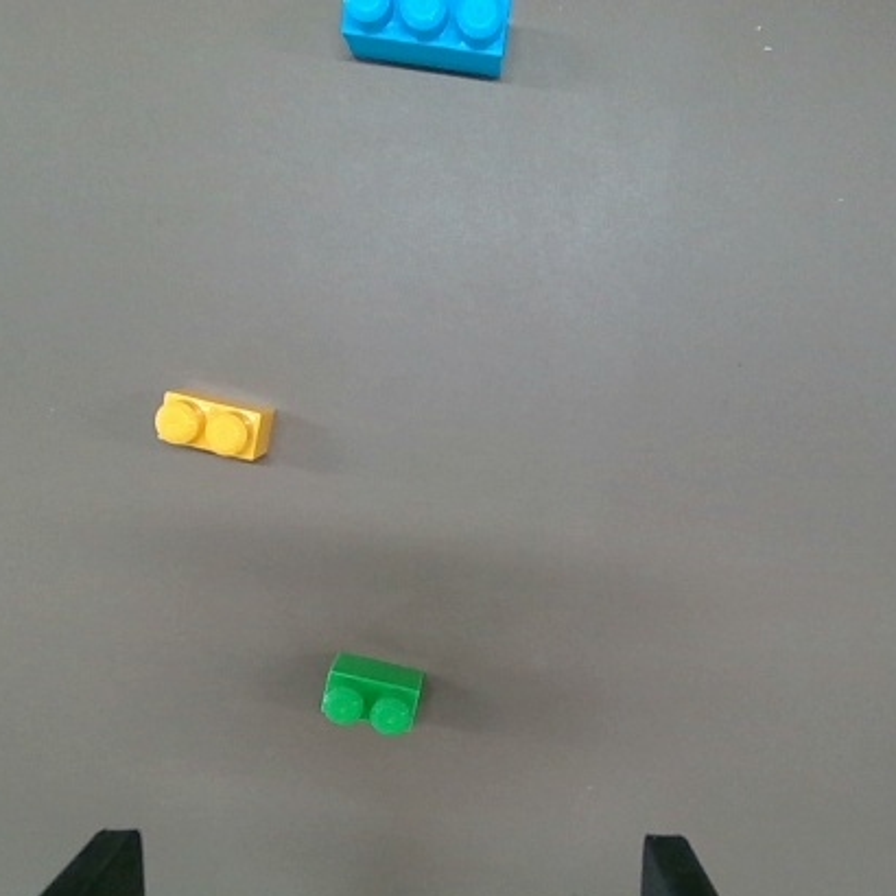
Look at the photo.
### If a bug swapped left and right in a detector, which object would it wrongly call the left one, the yellow block at <221, 427> or the green two-stud brick at <368, 689>?
the green two-stud brick

### If paper is unrolled rightward across the image from beyond both, which of the yellow block at <221, 427> or the green two-stud brick at <368, 689> vanishes under it first?
the yellow block

